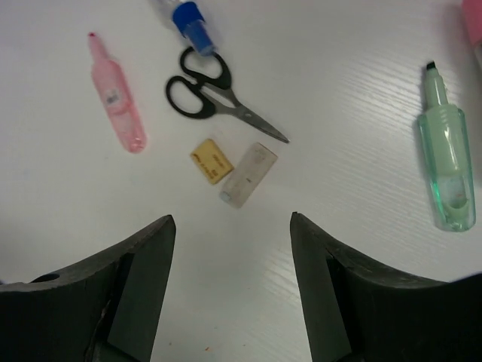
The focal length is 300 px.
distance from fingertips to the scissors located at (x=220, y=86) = 14.4 cm.
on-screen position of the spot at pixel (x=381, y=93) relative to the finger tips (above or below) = Above.
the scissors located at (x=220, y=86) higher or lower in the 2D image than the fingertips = Higher.
